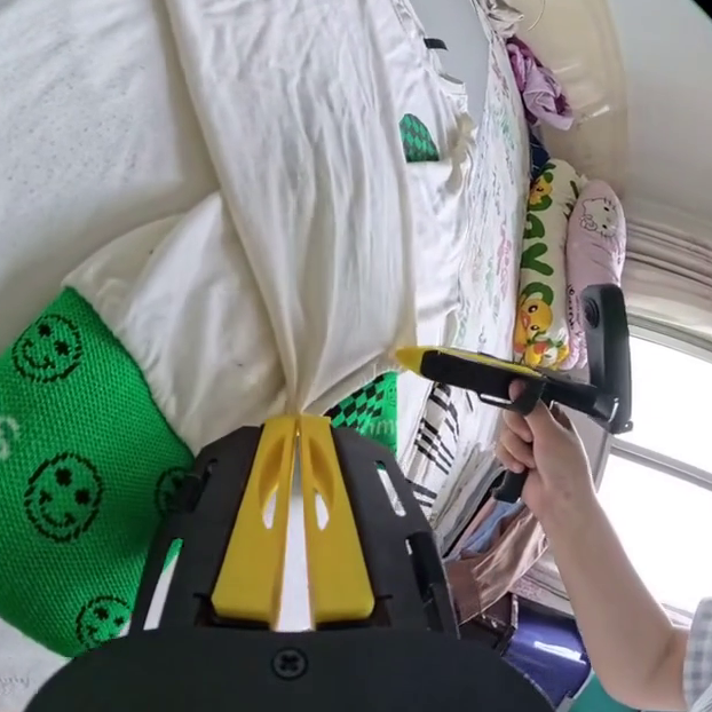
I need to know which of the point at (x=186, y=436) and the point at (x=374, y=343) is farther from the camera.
Of the two, the point at (x=186, y=436) and the point at (x=374, y=343), the farther is the point at (x=374, y=343).
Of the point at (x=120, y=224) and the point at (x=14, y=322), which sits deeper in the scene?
From the camera's viewpoint, the farther of the point at (x=120, y=224) and the point at (x=14, y=322) is the point at (x=120, y=224).
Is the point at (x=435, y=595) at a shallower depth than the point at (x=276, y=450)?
yes
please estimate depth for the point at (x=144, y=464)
The camera is separated from the point at (x=144, y=464) by 0.083 m.
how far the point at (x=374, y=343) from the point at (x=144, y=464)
The point at (x=144, y=464) lies at a distance from the point at (x=374, y=343) of about 0.163 m.
